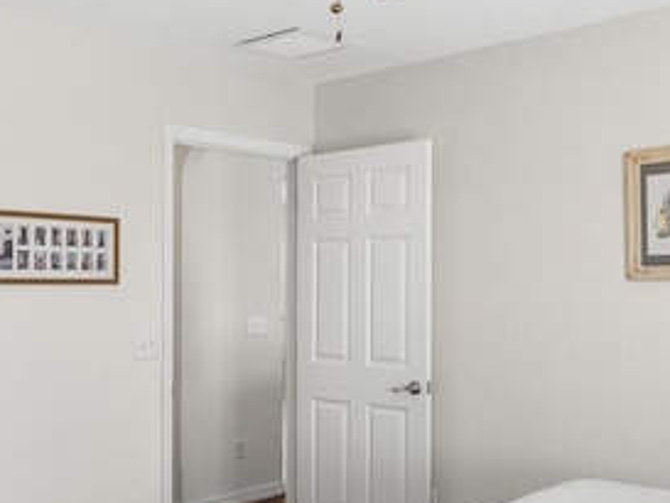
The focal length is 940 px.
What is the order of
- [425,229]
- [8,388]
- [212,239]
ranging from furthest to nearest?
[212,239], [425,229], [8,388]

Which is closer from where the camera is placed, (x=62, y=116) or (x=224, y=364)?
(x=62, y=116)

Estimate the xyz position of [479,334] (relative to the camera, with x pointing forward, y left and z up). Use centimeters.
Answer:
(417, -65, -37)

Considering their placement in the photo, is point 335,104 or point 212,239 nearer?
point 335,104

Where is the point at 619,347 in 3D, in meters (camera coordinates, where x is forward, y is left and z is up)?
(3.71, -1.13, -0.38)

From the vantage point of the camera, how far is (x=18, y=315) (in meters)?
3.65

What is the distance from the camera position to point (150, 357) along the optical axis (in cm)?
409

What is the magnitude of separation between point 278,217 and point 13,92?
2.70 m

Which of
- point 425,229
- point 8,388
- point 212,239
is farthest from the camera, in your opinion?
point 212,239

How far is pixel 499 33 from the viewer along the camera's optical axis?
3.96 meters

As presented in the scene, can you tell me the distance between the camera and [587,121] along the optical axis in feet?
12.6

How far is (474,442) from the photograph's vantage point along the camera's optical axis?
417cm

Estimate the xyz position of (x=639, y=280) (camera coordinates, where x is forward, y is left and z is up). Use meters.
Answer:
(3.66, -1.19, -0.12)

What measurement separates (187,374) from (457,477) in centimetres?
207

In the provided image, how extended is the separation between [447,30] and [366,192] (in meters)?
0.91

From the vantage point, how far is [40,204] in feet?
12.2

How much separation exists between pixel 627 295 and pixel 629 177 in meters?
0.46

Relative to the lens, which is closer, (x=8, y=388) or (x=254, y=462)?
(x=8, y=388)

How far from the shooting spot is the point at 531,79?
4.03 m

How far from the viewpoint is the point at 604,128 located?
12.4 ft

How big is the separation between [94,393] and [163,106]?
1.29m

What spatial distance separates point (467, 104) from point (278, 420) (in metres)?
2.81

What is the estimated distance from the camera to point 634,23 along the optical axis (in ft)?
12.1
